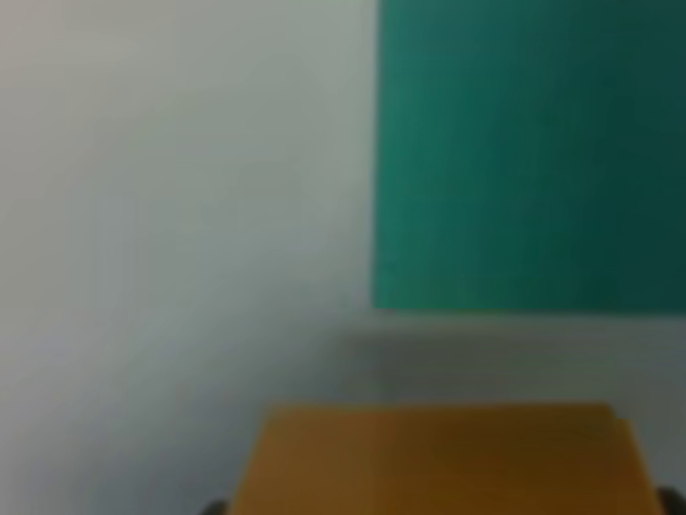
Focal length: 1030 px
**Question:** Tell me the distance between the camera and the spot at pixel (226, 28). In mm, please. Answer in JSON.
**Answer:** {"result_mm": 143}

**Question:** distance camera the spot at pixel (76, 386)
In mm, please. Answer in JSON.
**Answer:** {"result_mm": 165}

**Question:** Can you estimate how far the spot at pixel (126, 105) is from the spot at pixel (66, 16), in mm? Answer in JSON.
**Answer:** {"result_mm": 14}

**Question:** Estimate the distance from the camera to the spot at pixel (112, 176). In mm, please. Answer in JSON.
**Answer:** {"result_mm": 152}

